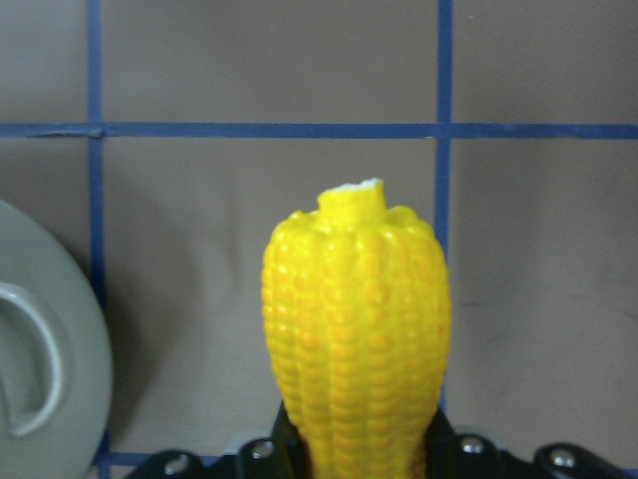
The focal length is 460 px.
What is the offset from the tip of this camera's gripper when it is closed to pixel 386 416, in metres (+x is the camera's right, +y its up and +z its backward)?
(0.005, 0.013, 0.042)

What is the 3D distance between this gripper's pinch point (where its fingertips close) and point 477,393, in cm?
19.9

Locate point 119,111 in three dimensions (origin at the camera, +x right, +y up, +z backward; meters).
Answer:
(-0.152, 0.098, -0.350)

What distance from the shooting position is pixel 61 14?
1.145 ft

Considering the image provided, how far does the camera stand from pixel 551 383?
0.318 metres

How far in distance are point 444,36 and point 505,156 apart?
91 mm

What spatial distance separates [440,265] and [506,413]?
254mm

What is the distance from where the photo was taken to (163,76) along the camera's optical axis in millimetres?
344

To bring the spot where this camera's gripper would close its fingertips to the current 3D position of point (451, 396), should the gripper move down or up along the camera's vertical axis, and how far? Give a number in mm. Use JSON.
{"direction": "down", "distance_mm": 53}

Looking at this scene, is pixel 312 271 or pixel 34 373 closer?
pixel 312 271

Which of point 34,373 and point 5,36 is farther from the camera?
point 5,36

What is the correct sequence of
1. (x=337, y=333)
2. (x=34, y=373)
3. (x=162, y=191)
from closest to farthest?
(x=337, y=333), (x=34, y=373), (x=162, y=191)

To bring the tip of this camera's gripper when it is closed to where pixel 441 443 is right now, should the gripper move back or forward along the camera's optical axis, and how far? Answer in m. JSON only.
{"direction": "back", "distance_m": 0.037}

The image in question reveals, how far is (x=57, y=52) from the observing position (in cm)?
35.4

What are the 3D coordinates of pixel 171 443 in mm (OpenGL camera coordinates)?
(-115, -156, -357)

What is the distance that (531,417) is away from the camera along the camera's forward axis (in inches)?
12.65

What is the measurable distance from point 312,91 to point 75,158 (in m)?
0.188

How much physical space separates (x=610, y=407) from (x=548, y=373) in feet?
0.152

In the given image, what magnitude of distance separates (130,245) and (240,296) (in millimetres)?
95

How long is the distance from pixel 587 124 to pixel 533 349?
0.155m

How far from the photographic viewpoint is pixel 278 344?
11.9 cm

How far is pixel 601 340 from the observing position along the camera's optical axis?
1.024ft

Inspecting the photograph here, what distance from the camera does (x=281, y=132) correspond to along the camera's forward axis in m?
0.334

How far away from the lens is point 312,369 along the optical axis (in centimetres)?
11.5

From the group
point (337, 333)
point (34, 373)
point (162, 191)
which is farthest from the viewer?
point (162, 191)

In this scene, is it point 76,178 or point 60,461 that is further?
point 76,178

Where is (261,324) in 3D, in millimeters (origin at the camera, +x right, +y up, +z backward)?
(-43, -62, -340)
